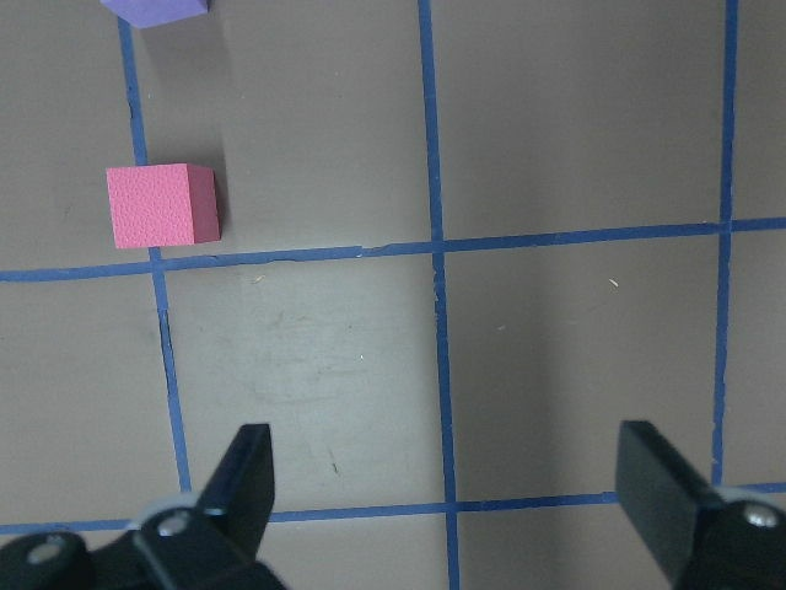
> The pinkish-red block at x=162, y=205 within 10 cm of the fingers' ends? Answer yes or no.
No.
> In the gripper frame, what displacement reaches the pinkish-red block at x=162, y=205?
Left by 19.4 cm, then up by 4.7 cm, then forward by 27.3 cm.
